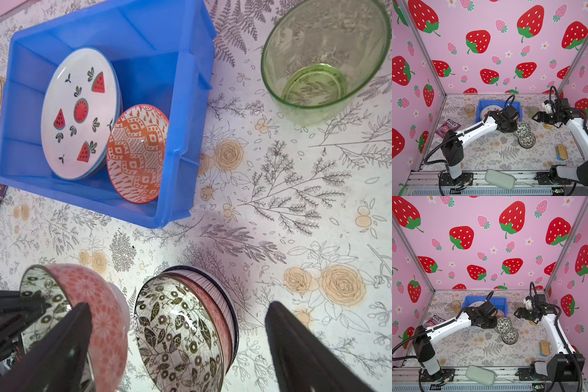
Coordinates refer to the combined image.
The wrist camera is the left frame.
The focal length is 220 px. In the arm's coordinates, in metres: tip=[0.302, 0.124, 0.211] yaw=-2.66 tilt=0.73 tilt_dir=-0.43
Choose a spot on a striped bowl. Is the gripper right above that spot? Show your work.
Striped bowl: pixel (228, 306)
Spot straight below the gripper: (253, 247)
Gap right in the picture ≈ -0.018 m
Gap up in the picture ≈ -0.050 m
Picture right, in the arm's axes = (cos(yaw), sin(yaw)) = (cos(-2.66), sin(-2.66)) = (-0.886, -0.463)
Picture up, in the arm's axes = (-sin(yaw), cos(yaw)) = (0.463, -0.886)
Move = gap right · picture right + gap up · picture up = -0.018 · (-0.886, -0.463) + (-0.050) · (0.463, -0.886) = (-0.007, 0.053) m
Goal = tip + move = (0.302, 0.124) + (-0.007, 0.053) = (0.295, 0.177) m
Length of the move = √((-0.007)² + 0.053²) = 0.053 m
Lined up (within 0.02 m)? 0.053 ≥ 0.02, so no
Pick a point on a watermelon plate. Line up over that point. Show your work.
Watermelon plate: pixel (79, 111)
Spot straight below the gripper: (253, 247)
Gap right in the picture ≈ -0.274 m
Gap up in the picture ≈ 0.203 m
Picture right, in the arm's axes = (cos(yaw), sin(yaw)) = (cos(-2.66), sin(-2.66)) = (-0.886, -0.463)
Picture up, in the arm's axes = (-sin(yaw), cos(yaw)) = (0.463, -0.886)
Move = gap right · picture right + gap up · picture up = -0.274 · (-0.886, -0.463) + 0.203 · (0.463, -0.886) = (0.337, -0.053) m
Goal = tip + move = (0.302, 0.124) + (0.337, -0.053) = (0.639, 0.071) m
Length of the move = √(0.337² + (-0.053)²) = 0.341 m
Lined up to begin with (within 0.02 m)? 0.341 ≥ 0.02, so no
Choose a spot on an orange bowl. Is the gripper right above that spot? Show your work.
Orange bowl: pixel (138, 152)
Spot straight below the gripper: (253, 247)
Gap right in the picture ≈ -0.157 m
Gap up in the picture ≈ 0.125 m
Picture right, in the arm's axes = (cos(yaw), sin(yaw)) = (cos(-2.66), sin(-2.66)) = (-0.886, -0.463)
Picture up, in the arm's axes = (-sin(yaw), cos(yaw)) = (0.463, -0.886)
Move = gap right · picture right + gap up · picture up = -0.157 · (-0.886, -0.463) + 0.125 · (0.463, -0.886) = (0.197, -0.038) m
Goal = tip + move = (0.302, 0.124) + (0.197, -0.038) = (0.499, 0.086) m
Length of the move = √(0.197² + (-0.038)²) = 0.201 m
Lined up (within 0.02 m)? 0.201 ≥ 0.02, so no
